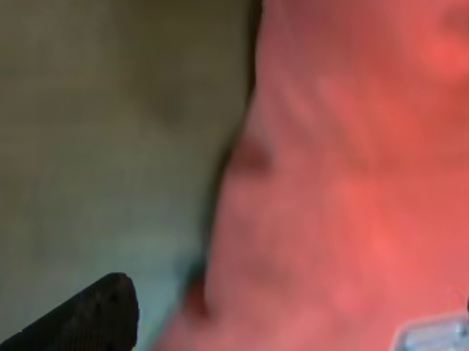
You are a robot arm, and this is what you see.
### How far does the cloth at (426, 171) lie from the point of view of this shot? No need to be exact.
246 millimetres

### The cloth: left or right of the hand?
Right

